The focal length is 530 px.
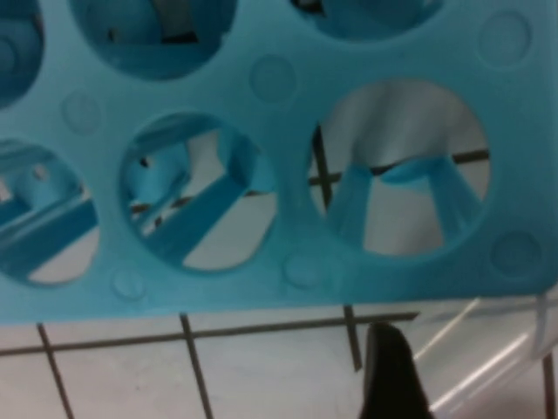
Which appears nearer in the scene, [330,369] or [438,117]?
[438,117]

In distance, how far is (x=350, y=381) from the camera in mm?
168

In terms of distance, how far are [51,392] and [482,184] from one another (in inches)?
6.45

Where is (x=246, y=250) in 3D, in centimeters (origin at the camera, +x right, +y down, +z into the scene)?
(-0.8, 1.1, 16.3)

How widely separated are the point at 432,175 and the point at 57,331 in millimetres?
137

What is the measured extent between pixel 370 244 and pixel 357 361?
0.04 metres

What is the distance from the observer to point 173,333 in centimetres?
17.7

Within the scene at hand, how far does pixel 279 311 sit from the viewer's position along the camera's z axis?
0.17m

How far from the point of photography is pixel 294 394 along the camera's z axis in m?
0.17

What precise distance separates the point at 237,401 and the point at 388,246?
0.246ft

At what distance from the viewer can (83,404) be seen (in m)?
0.19

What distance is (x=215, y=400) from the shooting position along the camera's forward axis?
0.18 meters

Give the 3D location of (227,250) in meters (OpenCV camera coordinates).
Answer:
(-0.014, 0.011, 0.164)

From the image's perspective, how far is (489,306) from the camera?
15.1 cm

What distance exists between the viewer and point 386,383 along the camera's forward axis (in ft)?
0.28

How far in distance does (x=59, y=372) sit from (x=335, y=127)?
132mm

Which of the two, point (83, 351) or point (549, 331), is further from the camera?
point (83, 351)

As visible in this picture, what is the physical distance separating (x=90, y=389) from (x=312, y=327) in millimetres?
86

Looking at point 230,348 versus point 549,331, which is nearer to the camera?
point 549,331

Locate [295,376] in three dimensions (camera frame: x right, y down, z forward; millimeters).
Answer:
(7, 52, 171)

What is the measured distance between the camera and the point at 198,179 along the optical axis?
16.0 cm
